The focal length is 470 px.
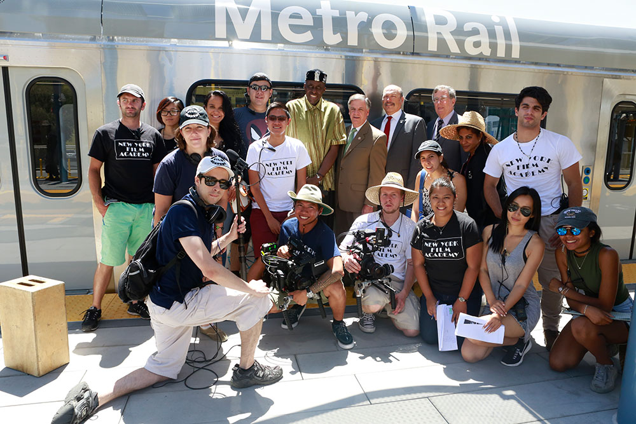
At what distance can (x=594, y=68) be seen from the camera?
16.1ft

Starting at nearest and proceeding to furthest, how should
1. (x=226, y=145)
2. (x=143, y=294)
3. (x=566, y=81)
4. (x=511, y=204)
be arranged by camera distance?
1. (x=143, y=294)
2. (x=511, y=204)
3. (x=226, y=145)
4. (x=566, y=81)

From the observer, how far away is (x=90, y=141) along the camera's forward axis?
12.9 feet

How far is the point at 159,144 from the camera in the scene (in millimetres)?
3766

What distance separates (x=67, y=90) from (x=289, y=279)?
2.47m

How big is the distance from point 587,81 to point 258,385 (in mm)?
4471

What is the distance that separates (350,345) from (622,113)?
4099 mm

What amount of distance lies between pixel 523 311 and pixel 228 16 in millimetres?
3282

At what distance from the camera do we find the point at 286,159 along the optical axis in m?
3.77

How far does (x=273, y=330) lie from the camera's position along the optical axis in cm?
372

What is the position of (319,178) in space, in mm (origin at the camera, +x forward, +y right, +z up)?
(4117, 14, 292)

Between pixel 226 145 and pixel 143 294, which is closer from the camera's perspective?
pixel 143 294

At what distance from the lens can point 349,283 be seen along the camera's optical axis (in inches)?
182

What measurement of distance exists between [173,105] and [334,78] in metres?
1.44

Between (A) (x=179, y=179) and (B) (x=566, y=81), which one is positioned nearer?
(A) (x=179, y=179)

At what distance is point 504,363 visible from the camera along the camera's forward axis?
3.22 meters

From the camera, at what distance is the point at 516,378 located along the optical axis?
120 inches

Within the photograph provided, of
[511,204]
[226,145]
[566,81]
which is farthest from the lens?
[566,81]

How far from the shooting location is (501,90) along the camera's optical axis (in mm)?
4633

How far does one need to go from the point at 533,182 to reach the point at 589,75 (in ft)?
7.42

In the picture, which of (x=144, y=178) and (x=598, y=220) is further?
(x=598, y=220)

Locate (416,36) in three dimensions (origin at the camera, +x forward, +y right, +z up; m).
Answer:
(4.36, 0.93, 1.64)

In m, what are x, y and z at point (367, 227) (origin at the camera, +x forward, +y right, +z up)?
(3.75, 0.40, -0.12)
